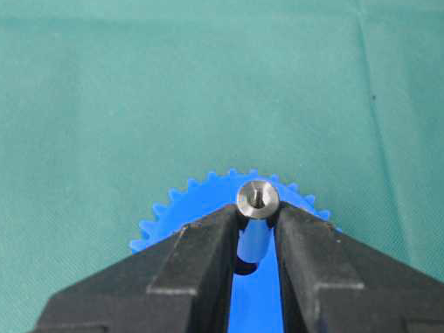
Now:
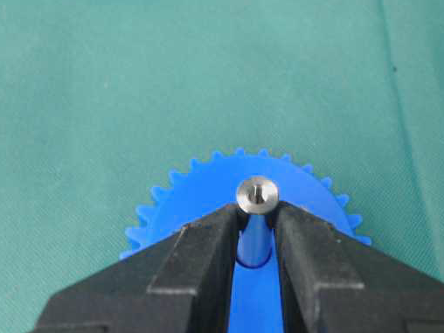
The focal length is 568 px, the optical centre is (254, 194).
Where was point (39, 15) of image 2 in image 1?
[51, 49]
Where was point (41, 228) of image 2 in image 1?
[52, 242]
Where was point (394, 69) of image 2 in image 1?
[373, 97]
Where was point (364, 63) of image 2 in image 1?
[346, 92]
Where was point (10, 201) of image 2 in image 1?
[24, 217]
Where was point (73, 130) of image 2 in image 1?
[82, 153]
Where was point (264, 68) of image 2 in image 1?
[255, 97]
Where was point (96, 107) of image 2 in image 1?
[102, 133]
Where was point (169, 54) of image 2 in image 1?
[169, 84]
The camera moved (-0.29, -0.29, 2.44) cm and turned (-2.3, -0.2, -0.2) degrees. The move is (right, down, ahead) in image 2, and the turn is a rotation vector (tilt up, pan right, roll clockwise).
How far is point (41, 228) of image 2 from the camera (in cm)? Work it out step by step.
Same point in image 1: (52, 242)
Lens distortion: small
Without the rotation = (52, 242) rotated by (2.3, 0.2, 0.2) degrees = (55, 218)
Parallax in x = 55 - 41 = 14 px
Pixels from centre = 55 - 254 = -199 px
Depth = (focal length * move right - pixels from centre * move ahead) / parallax = (568 * (-0.29) - (-199) * 2.44) / 14 = (-164.72 - (-485.56)) / 14 = 320.84 / 14 = 22.9 cm
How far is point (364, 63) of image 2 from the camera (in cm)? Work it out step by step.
Same point in image 1: (346, 92)
Lens distortion: small
Without the rotation = (346, 92) rotated by (2.3, 0.2, 0.2) degrees = (349, 69)
Parallax in x = 349 - 364 = -15 px
Pixels from centre = 349 - 254 = 95 px
Depth = (focal length * move right - pixels from centre * move ahead) / parallax = (568 * (-0.29) - 95 * 2.44) / (-15) = (-164.72 - 231.8) / (-15) = -396.52 / (-15) = 26.4 cm
